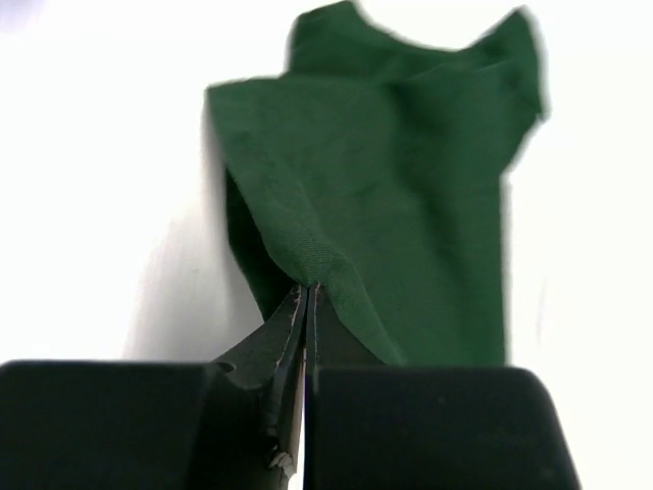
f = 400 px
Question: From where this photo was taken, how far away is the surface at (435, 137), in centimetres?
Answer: 23.8 cm

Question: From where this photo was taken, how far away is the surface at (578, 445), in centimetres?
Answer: 25.5 cm

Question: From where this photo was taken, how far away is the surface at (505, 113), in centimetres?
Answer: 25.3 cm

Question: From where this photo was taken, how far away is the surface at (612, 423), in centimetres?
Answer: 26.1 cm

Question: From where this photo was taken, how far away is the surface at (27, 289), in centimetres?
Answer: 22.1 cm

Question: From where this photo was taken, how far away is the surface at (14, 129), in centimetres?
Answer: 23.1 cm

